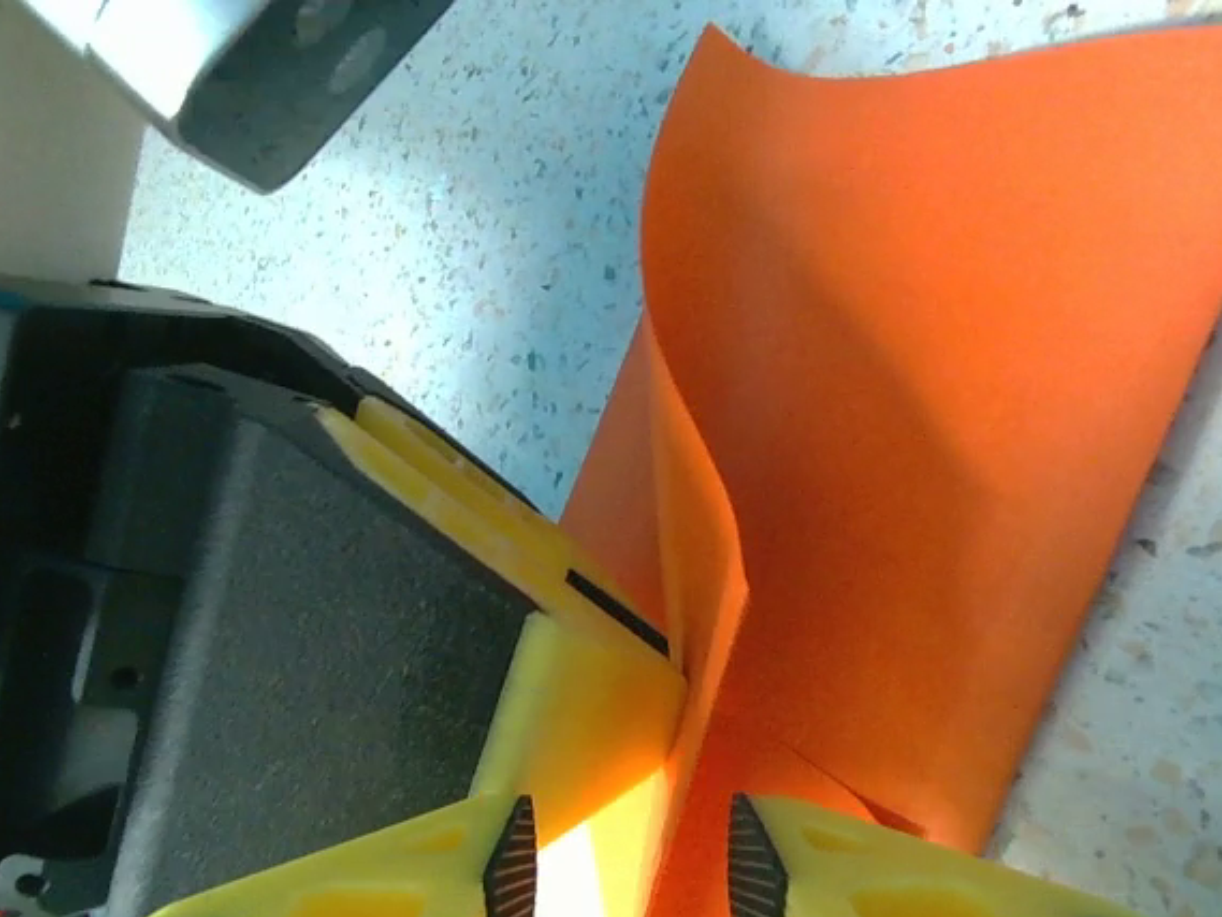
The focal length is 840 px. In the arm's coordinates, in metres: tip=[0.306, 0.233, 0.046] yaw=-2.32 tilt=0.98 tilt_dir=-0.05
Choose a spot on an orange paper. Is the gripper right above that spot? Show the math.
Orange paper: pixel (939, 288)
Spot straight below the gripper: (812, 809)
Error right in the picture ≈ 0.027 m
Error up in the picture ≈ 0.070 m
Picture right, in the arm's axes = (cos(yaw), sin(yaw)) = (cos(-2.32), sin(-2.32)) = (-0.681, -0.732)
Picture up, in the arm's axes = (-sin(yaw), cos(yaw)) = (0.732, -0.681)
Move = error right × picture right + error up × picture up = 0.027 × (-0.681, -0.732) + 0.070 × (0.732, -0.681) = (0.033, -0.067) m
Target = tip + move = (0.306, 0.233) + (0.033, -0.067) = (0.339, 0.166) m
Length of the move = √(0.033² + (-0.067)²) = 0.075 m
Lined up (within 0.02 m)? 0.075 ≥ 0.02, so no
